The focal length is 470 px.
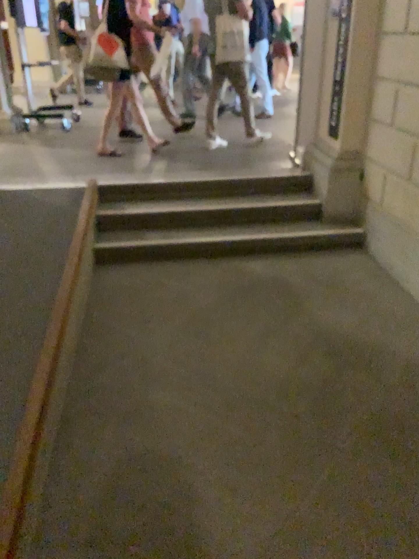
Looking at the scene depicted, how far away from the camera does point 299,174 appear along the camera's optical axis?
414 centimetres

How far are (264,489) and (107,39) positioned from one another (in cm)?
400

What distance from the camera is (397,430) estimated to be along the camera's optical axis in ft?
6.57

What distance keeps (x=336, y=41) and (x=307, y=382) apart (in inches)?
109

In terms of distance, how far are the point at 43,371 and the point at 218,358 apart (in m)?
0.90

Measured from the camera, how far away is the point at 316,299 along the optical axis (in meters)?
3.01

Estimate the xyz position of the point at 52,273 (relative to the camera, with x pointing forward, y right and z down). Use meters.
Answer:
(2.70, -0.89, 0.00)

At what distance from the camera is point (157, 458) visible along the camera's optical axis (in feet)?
6.17

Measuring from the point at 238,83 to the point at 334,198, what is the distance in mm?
1855

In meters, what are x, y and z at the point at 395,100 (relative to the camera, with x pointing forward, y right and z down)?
(3.04, 1.20, -1.11)

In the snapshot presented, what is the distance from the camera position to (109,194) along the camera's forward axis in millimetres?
3857

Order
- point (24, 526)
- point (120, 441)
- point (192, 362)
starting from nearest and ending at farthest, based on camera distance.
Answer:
point (24, 526), point (120, 441), point (192, 362)

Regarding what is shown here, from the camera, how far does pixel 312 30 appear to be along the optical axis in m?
3.74

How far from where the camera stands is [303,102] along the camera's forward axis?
13.2 ft

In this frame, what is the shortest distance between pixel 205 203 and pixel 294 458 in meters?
2.48

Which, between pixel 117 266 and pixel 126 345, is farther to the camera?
pixel 117 266

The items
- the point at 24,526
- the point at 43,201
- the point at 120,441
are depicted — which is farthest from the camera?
the point at 43,201

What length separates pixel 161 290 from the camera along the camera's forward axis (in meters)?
3.12

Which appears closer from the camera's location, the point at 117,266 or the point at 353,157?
the point at 117,266

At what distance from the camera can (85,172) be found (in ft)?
13.9

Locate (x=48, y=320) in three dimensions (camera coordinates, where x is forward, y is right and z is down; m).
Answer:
(2.25, -0.76, 0.23)

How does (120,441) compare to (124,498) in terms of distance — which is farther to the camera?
(120,441)

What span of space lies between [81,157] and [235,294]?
2.51 meters
